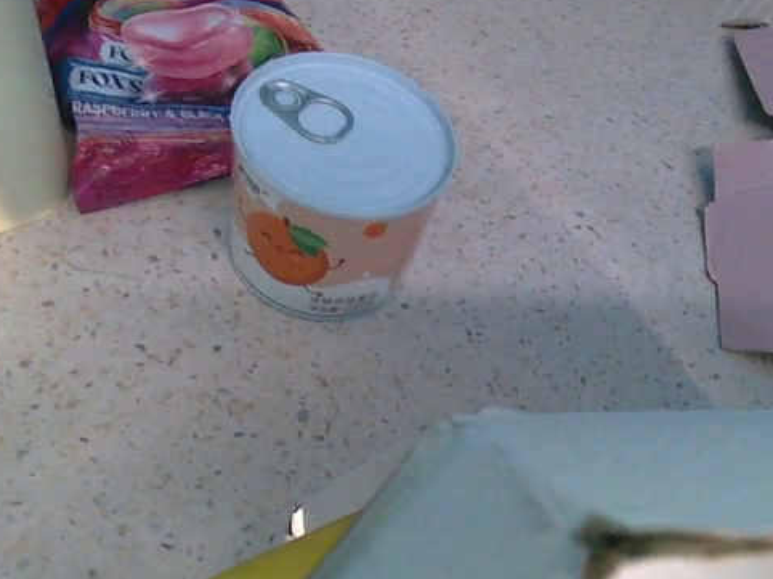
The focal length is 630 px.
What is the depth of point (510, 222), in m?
0.29
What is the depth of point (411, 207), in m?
0.20
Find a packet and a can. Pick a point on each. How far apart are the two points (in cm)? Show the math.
Packet: at (154, 24), depth: about 25.2 cm
Can: at (344, 169), depth: about 19.8 cm
Gap across the image: about 10.9 cm
Depth gap = 25.2 - 19.8 = 5.4 cm
Total distance = sqrt(gap across the image^2 + depth gap^2) = sqrt(10.9^2 + 5.4^2) = 12.2 cm
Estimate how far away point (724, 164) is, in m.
0.33
